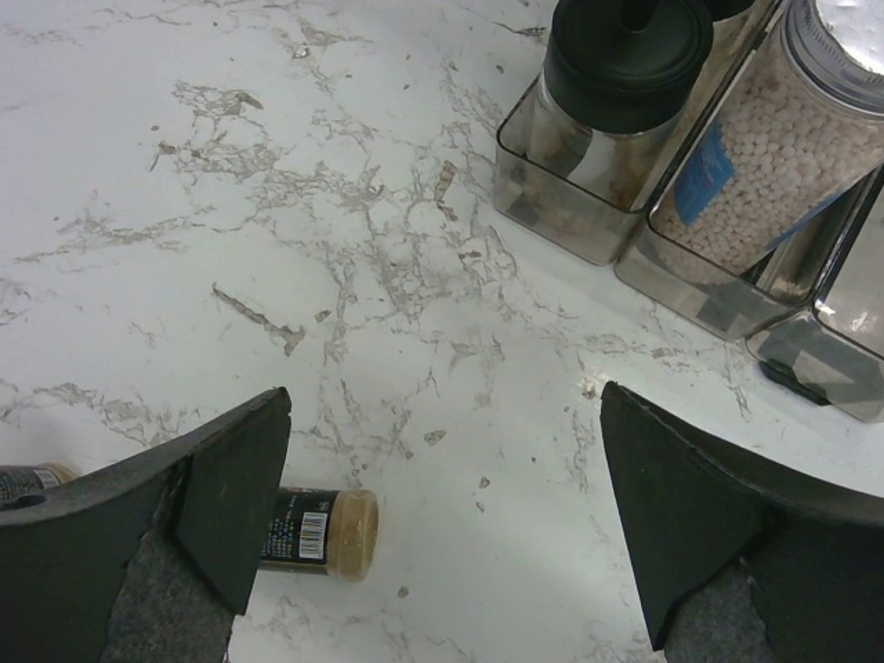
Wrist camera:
> how far do I still have to push forward to be even with the black-lidded jar at (622, 68)
Roughly is fine.
Estimated 122 mm.
> Which way to the bottle at (321, 531) from the tool tip, left or right?
For the bottle at (321, 531), it's left.
> Estimate how far the black-lidded jar at (622, 68) sits to the left or right of the gripper tips. Roughly is fine.
66 mm to the right.
